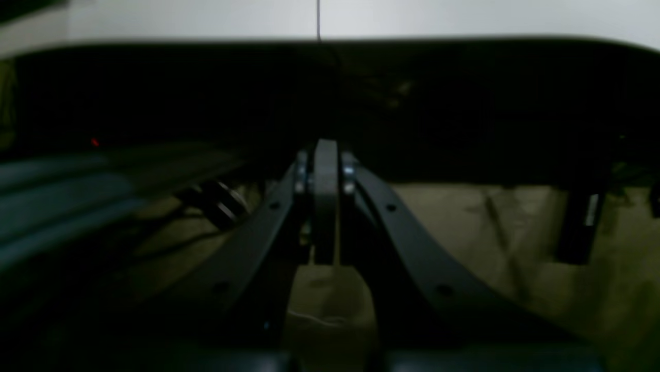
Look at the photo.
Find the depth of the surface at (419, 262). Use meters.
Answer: 0.062
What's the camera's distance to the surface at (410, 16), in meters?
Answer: 0.152
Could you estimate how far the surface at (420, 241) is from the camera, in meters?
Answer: 0.068
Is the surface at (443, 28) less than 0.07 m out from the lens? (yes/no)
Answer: no
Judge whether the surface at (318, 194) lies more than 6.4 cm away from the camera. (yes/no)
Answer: yes
